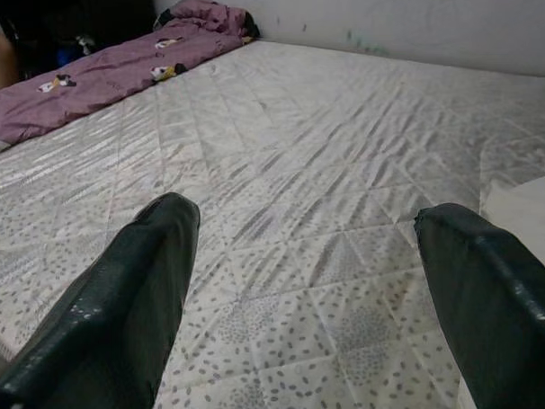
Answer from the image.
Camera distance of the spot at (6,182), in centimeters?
It's 77.1 centimeters away.

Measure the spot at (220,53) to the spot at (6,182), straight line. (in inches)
Estimated: 34.6 inches.

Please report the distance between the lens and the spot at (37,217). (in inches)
The depth is 26.5 inches.

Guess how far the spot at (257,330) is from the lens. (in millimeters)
Depth: 471 millimeters.

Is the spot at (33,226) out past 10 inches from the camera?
Yes.

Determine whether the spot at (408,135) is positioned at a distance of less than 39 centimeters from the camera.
No.

